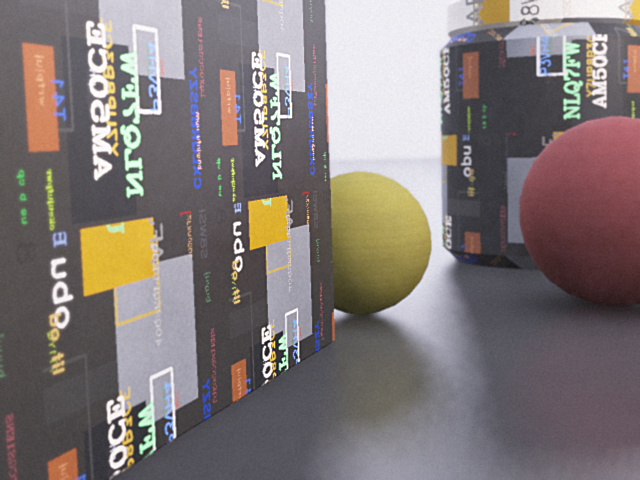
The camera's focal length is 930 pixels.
The camera is separated from the ball at column 587, row 211 by 25.7cm.
In this image, the depth of the surface at column 500, row 217 is roughly 36.1cm.
Of the jar at column 522, row 105 and the surface at column 179, row 24, the one farther from the camera is the jar at column 522, row 105.
In camera coordinates, the surface at column 297, row 198 has a depth of 21.6cm.
Looking through the camera, the surface at column 118, row 110 is about 14.7cm away.
In the real scene, the jar at column 522, row 105 and the ball at column 587, row 211 are separated by 10.4cm, point to point.
